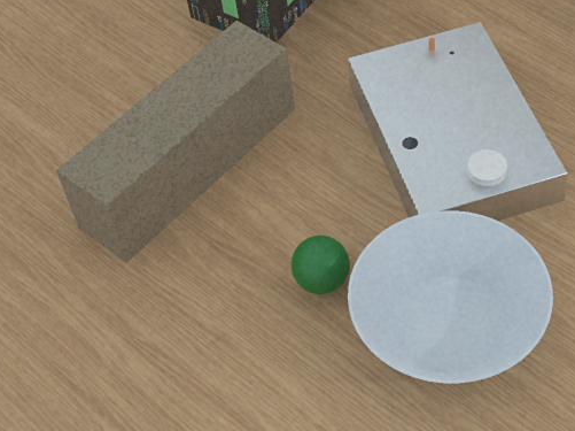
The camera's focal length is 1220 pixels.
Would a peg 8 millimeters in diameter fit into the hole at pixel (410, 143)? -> Yes
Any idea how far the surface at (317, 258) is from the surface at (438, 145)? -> 140 millimeters
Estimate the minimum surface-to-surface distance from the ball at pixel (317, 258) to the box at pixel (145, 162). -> 107 millimeters
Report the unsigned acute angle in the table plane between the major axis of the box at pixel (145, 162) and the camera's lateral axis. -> 49 degrees
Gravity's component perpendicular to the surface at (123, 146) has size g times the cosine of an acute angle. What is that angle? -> 0 degrees
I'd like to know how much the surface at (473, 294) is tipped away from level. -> 0 degrees
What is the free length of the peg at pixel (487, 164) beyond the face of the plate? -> 7 millimeters
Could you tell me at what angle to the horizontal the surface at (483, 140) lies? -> 0 degrees
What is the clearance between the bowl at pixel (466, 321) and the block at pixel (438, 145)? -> 10 millimeters
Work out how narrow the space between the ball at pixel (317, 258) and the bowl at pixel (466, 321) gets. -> 17 millimeters
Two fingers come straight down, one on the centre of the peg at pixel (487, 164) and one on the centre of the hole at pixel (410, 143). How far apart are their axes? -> 64 millimeters
